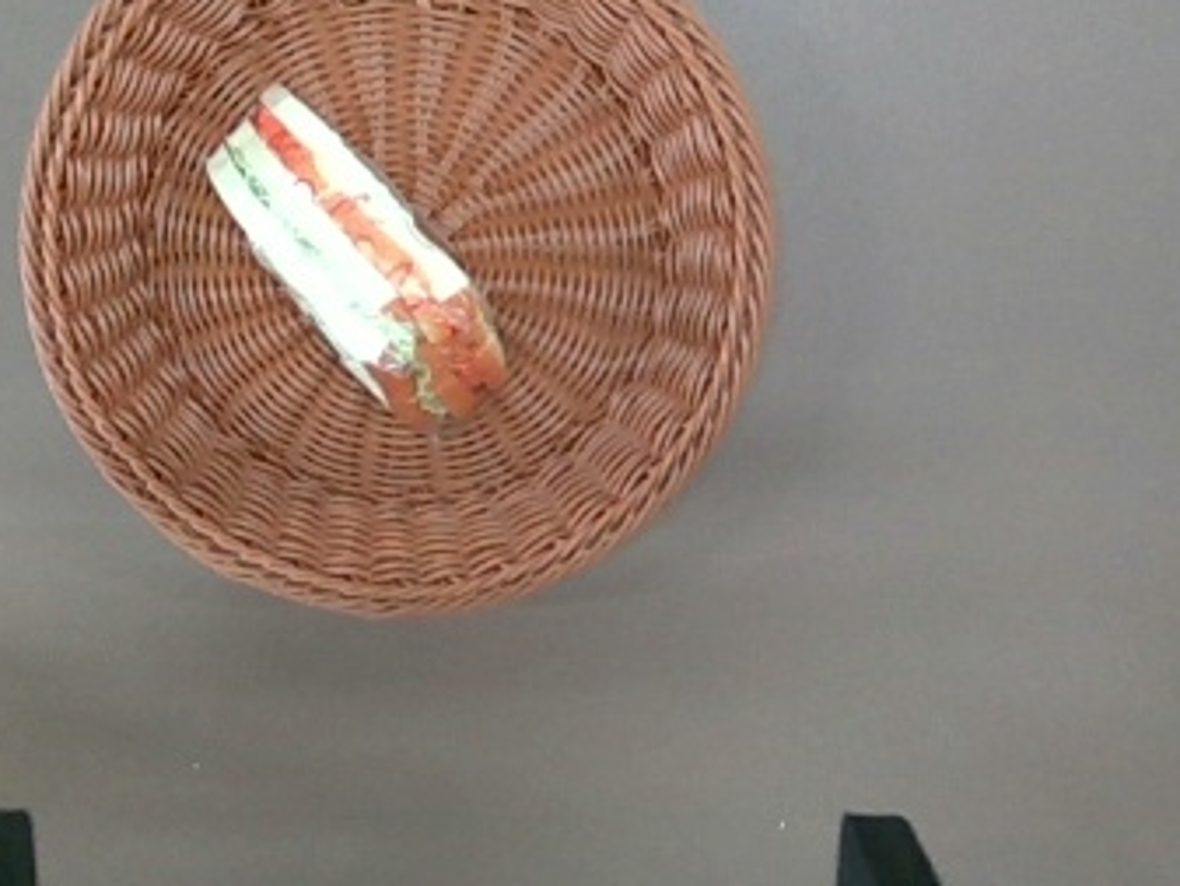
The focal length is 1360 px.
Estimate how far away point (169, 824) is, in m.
0.632
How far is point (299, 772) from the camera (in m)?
0.628
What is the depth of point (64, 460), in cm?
59.9
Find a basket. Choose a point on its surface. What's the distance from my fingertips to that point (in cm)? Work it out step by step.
Where the fingertips would meet: pixel (448, 835), depth ≈ 16.3 cm
Basket: pixel (512, 64), depth ≈ 55.9 cm
Ahead = object depth - fingertip depth = 55.9 - 16.3 = 39.6 cm
Right of the fingertips ≈ -0.3 cm
Down from the fingertips ≈ -19.0 cm
Total distance = √(ahead² + right² + down²) = √(39.6² + (-0.3)² + (-19.0)²) = 43.9 cm
